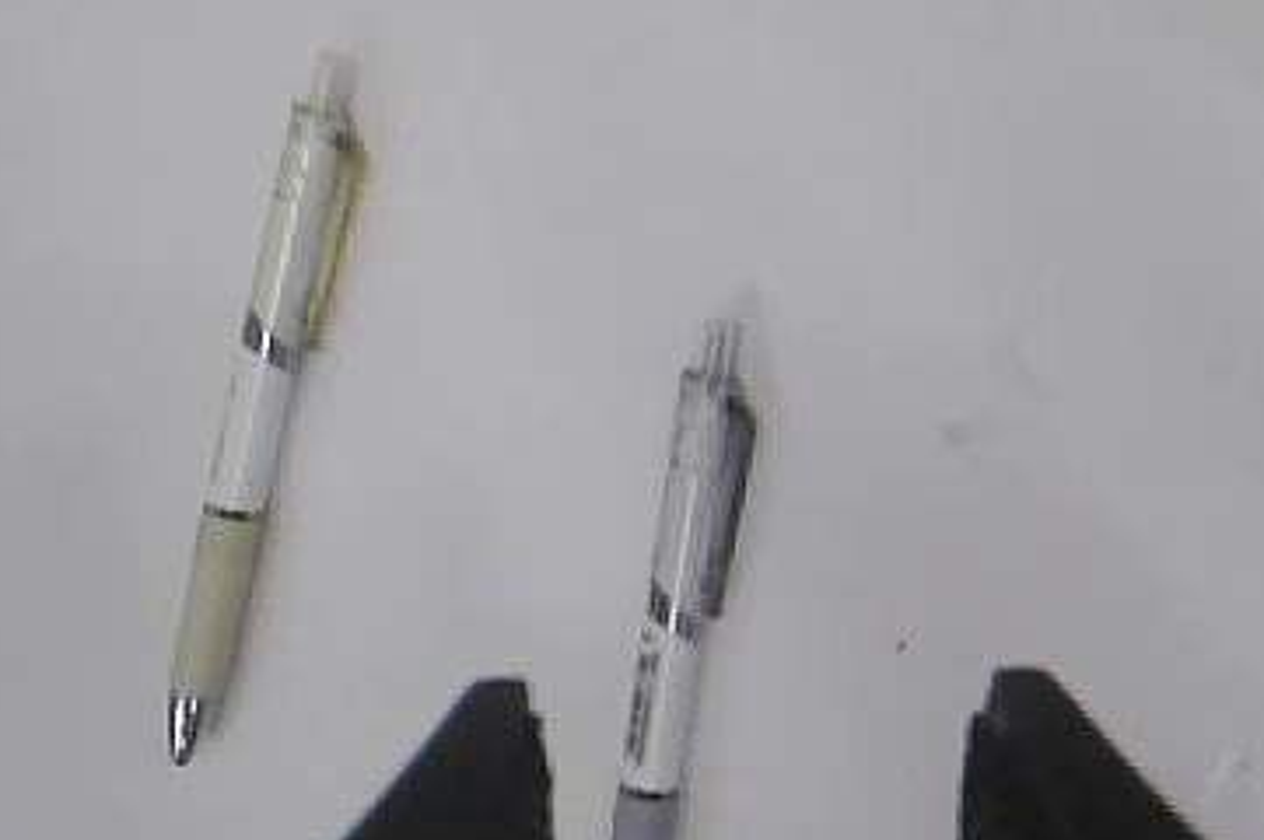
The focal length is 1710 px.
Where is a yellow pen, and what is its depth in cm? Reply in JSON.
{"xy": [260, 379], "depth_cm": 34.6}
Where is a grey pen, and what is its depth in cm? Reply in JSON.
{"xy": [677, 607], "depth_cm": 33.3}
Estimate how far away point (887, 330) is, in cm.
33.3
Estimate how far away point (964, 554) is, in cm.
33.3
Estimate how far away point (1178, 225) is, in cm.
32.4
